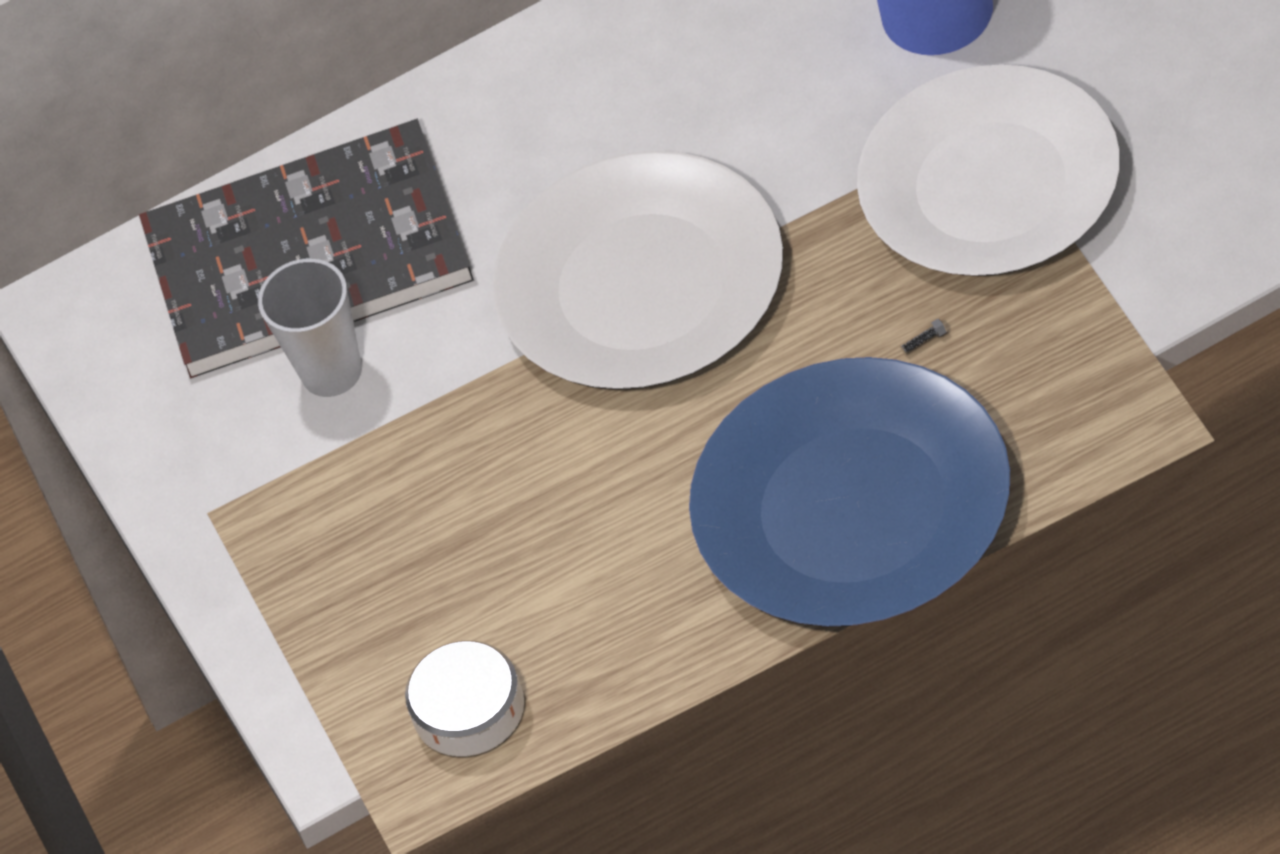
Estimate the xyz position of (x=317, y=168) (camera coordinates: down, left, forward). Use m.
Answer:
(-0.207, 0.259, 4.379)

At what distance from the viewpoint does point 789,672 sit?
5.033m

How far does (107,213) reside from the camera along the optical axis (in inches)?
180.58

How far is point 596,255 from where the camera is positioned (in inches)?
169.15

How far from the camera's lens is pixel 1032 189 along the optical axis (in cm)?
425.7

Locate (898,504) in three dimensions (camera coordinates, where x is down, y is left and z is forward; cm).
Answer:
(5.8, -19.4, 410.9)

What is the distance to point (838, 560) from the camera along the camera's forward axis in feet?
13.418

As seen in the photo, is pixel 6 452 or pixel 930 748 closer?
pixel 930 748

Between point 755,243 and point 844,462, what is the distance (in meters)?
0.219

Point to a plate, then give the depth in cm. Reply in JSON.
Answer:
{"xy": [988, 169], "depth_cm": 427.6}

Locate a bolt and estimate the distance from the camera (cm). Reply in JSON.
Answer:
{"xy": [925, 335], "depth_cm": 418.8}

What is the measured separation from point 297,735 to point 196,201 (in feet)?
1.683

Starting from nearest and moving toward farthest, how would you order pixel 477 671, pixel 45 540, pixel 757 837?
pixel 477 671 → pixel 757 837 → pixel 45 540

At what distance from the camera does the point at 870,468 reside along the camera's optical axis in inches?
162.71

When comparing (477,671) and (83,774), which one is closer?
(477,671)

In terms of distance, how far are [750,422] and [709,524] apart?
9.6 cm

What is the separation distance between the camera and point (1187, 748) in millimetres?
4911

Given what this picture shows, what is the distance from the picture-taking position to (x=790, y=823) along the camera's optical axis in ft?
16.207

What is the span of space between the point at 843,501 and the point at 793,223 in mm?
274
